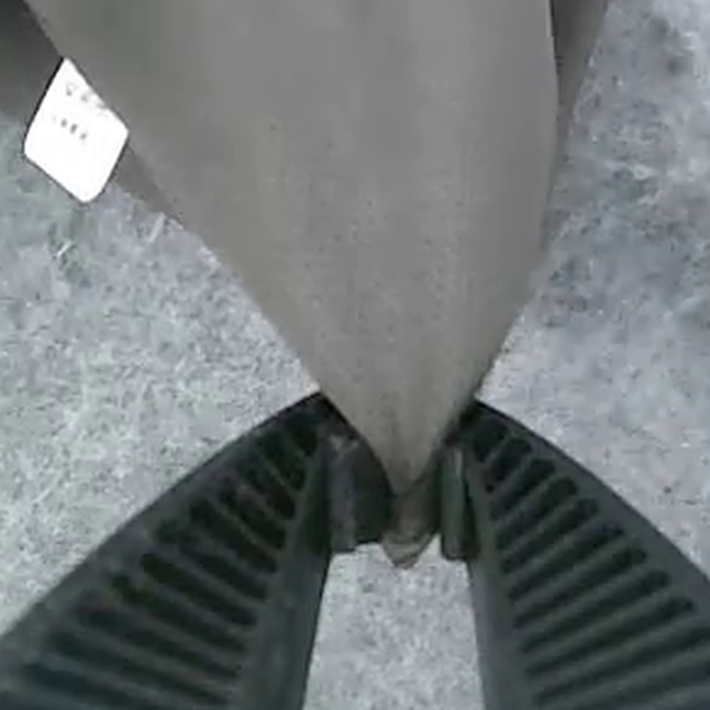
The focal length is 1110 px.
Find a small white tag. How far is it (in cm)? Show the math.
Location: (74, 145)
Endpoints: (38, 112), (118, 154)
Apparent size = √((118 − 38)² + (154 − 112)²) = 90 px
Actual size ≈ 1.6 cm
Depth = focal length × actual size / apparent size = 1110 × 1.6 / 90 = 19.7 cm
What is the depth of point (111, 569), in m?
0.10
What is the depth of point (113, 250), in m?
0.21
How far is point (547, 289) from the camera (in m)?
0.22
